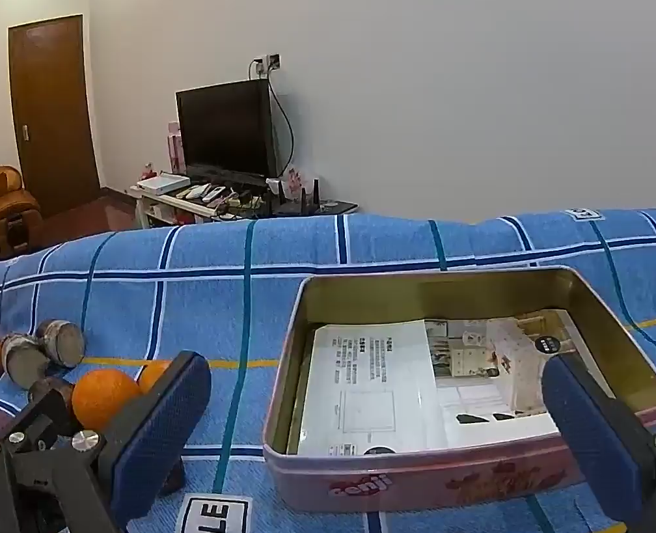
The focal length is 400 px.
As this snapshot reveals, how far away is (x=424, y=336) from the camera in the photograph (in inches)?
11.02

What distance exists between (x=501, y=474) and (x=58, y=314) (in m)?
0.368

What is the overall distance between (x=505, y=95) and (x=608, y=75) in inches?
13.59

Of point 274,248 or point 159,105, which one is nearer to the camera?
point 274,248

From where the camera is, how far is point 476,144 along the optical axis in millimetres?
1209

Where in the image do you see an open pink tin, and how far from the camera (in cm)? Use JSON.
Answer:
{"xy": [462, 474], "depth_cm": 14.4}

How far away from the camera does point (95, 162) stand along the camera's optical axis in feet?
12.479

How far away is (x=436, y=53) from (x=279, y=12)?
0.815 meters

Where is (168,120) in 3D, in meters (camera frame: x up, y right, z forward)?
(0.966, -1.111, 2.452)

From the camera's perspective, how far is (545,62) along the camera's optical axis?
94.9 cm

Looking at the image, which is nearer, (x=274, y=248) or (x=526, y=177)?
(x=274, y=248)

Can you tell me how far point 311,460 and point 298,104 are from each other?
1.700 metres

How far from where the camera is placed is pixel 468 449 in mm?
140

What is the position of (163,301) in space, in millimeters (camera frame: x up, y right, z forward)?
(-30, -137, 312)

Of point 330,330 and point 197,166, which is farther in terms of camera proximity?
point 197,166

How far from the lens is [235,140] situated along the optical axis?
1797 mm

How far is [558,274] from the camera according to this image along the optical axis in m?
0.260

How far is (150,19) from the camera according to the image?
2275 millimetres
